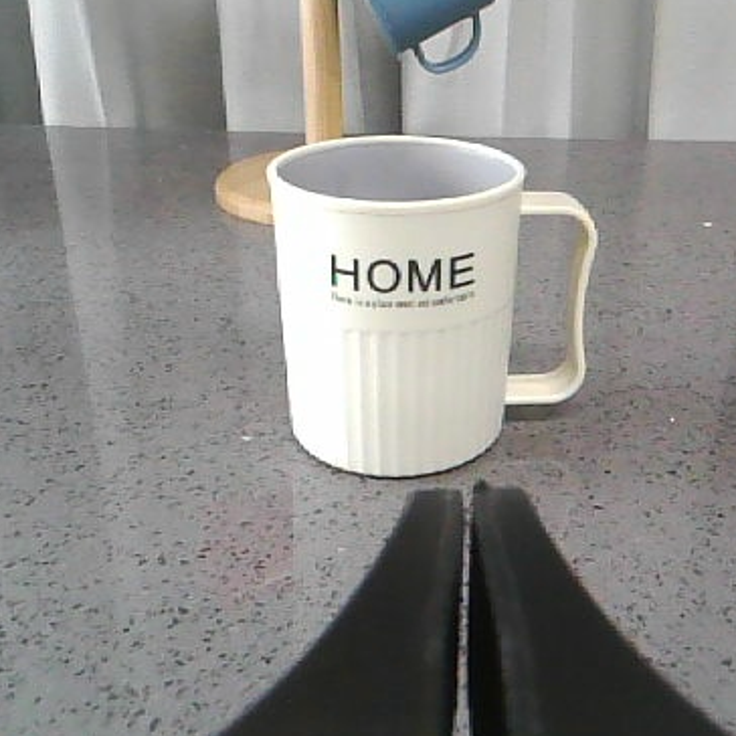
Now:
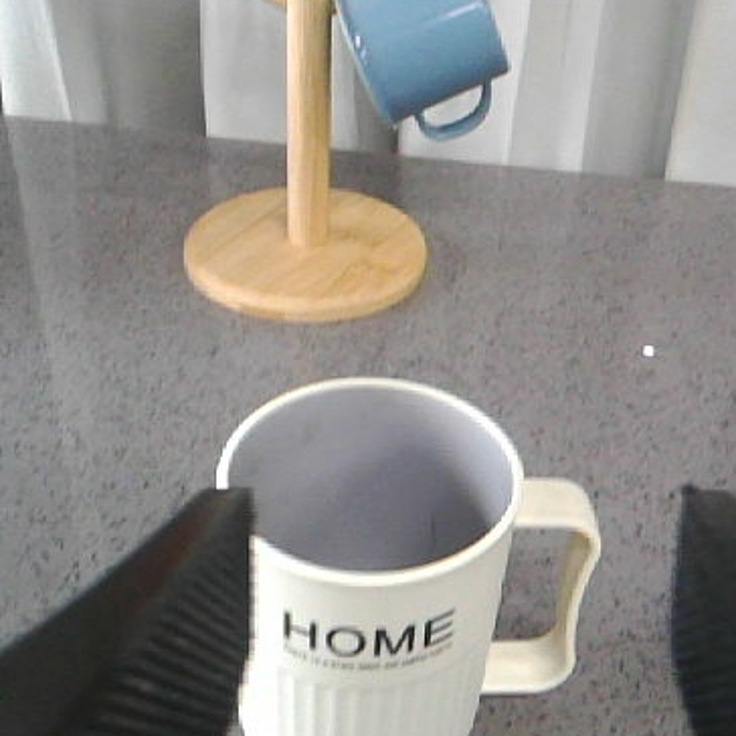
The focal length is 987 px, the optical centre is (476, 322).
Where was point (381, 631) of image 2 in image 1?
[412, 263]
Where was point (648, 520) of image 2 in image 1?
[648, 324]
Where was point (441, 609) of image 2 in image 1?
[463, 250]
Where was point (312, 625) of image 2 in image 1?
[354, 264]
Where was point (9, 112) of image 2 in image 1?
[49, 123]
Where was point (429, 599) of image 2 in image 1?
[451, 235]
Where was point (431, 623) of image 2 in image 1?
[455, 261]
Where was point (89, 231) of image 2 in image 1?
[129, 185]
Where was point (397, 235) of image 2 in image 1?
hidden
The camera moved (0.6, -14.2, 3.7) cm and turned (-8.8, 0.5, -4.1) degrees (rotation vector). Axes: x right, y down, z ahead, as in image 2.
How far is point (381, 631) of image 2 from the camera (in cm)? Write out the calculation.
Match in image 1: (412, 263)
Lens distortion: small
Without the rotation = (412, 263) rotated by (8.8, -0.5, 4.1) degrees = (412, 103)
Shift in y = 103 - 631 = -528 px
Pixels from centre = 103 - 322 = -219 px
Depth = (focal length · move down - pixels from centre · move ahead) / shift = (987 · (-14.2) - (-219) · 3.7) / (-528) = (-14015.4 - (-810.3)) / (-528) = -13205.1 / (-528) = 25.0 cm
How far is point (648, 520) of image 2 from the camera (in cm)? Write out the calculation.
Match in image 1: (648, 324)
Lens distortion: small
Without the rotation = (648, 324) rotated by (8.8, -0.5, 4.1) degrees = (646, 184)
Shift in y = 184 - 520 = -336 px
Pixels from centre = 184 - 322 = -138 px
Depth = (focal length · move down - pixels from centre · move ahead) / shift = (987 · (-14.2) - (-138) · 3.7) / (-336) = (-14015.4 - (-510.6)) / (-336) = -13504.8 / (-336) = 40.2 cm
